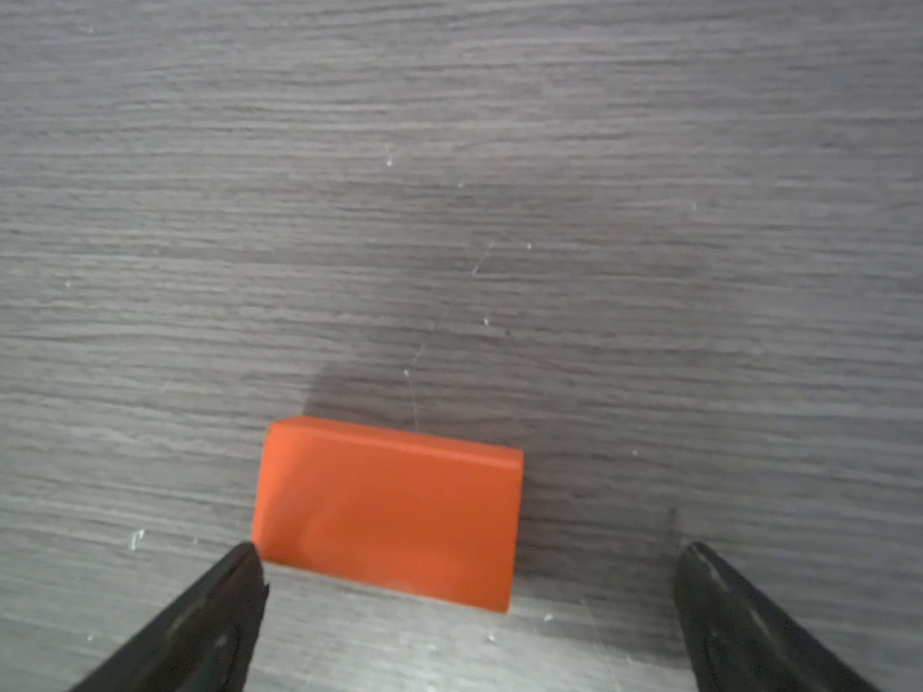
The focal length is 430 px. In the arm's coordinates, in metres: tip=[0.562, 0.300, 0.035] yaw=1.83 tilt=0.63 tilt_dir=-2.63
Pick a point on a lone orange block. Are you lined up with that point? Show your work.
Lone orange block: at (386, 513)
Where the gripper would land if it went straight down: (481, 562)
Gap right in the image ≈ -0.019 m
Gap up in the image ≈ 0.011 m
Image right, in the arm's axes = (cos(yaw), sin(yaw)) = (cos(1.83), sin(1.83)) = (-0.256, 0.967)
Image up, in the arm's axes = (-sin(yaw), cos(yaw)) = (-0.967, -0.256)
Move = gap right * image right + gap up * image up = -0.019 * (-0.256, 0.967) + 0.011 * (-0.967, -0.256) = (-0.006, -0.021) m
Goal = tip + move = (0.562, 0.300) + (-0.006, -0.021) = (0.556, 0.279) m
Distance to move = sqrt((-0.006)^2 + (-0.021)^2) = 0.022 m
Lined up (within 0.02 m)? 0.022 >= 0.02, so no
